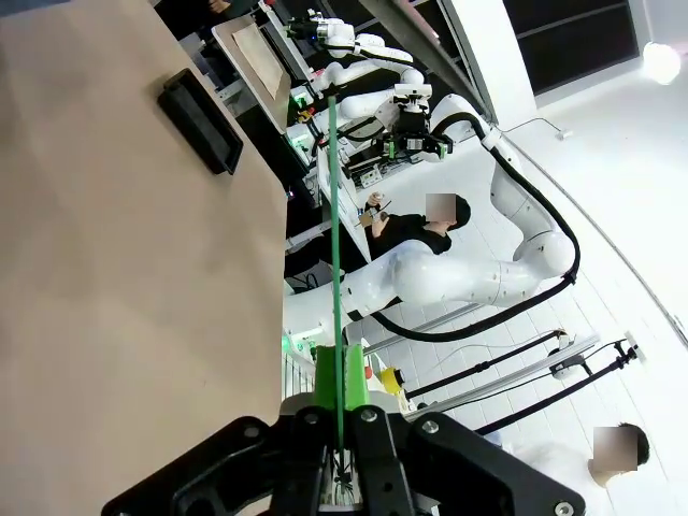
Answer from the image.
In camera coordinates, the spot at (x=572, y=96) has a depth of 414 centimeters.
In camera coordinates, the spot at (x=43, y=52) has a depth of 30 centimeters.
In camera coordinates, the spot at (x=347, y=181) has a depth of 279 centimeters.
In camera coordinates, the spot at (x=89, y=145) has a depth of 35 centimeters.
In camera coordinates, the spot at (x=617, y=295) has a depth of 238 centimeters.
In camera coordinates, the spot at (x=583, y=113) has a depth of 385 centimeters.
